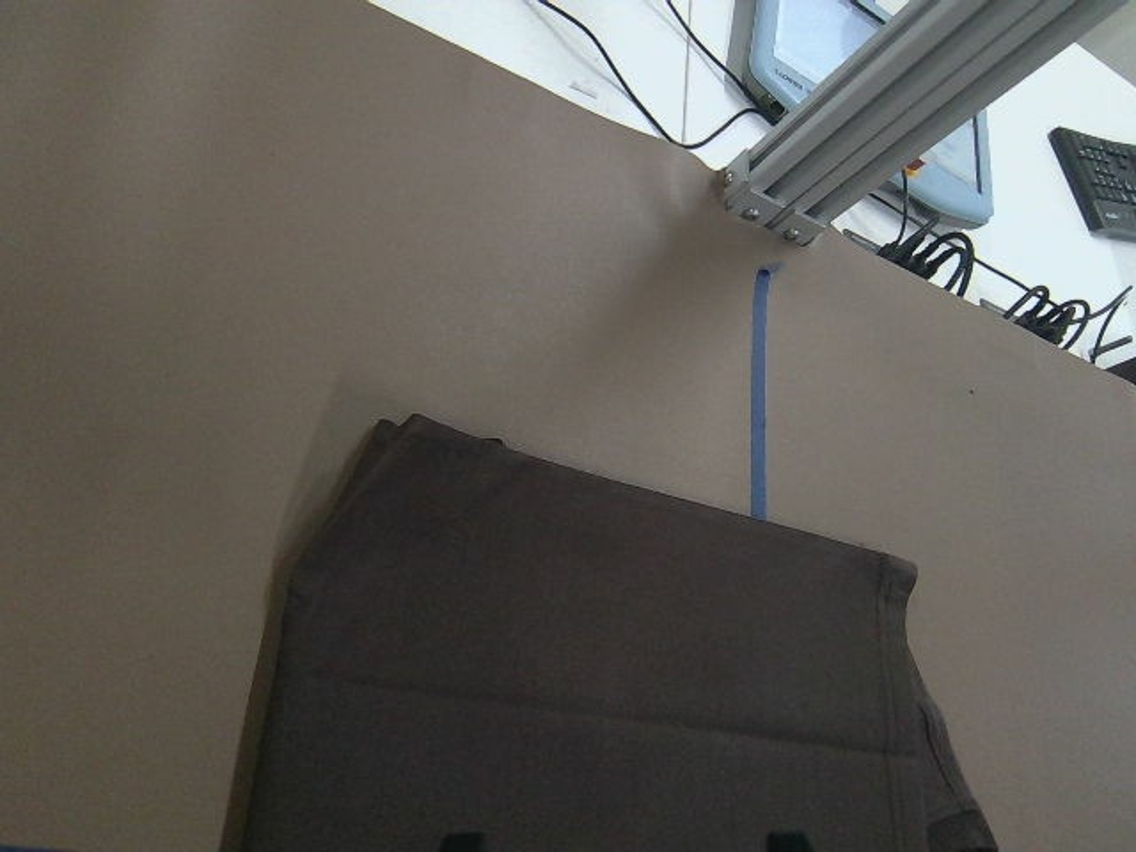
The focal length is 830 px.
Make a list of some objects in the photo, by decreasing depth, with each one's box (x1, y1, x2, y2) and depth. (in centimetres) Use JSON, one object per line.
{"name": "black keyboard", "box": [1049, 128, 1136, 241], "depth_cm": 102.9}
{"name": "blue tape strip", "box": [751, 266, 777, 520], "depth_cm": 49.9}
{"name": "dark brown folded cloth", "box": [245, 415, 994, 852], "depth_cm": 34.4}

